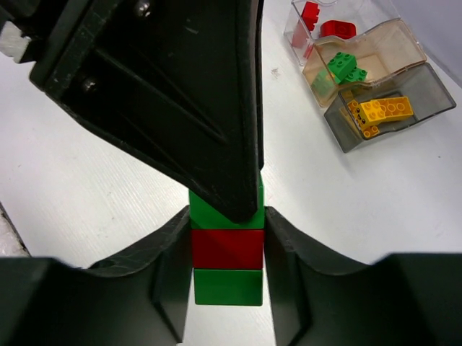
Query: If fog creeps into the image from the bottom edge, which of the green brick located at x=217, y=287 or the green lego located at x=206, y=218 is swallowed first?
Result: The green brick.
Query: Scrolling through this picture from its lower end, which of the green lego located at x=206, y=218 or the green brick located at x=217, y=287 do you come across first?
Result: The green brick.
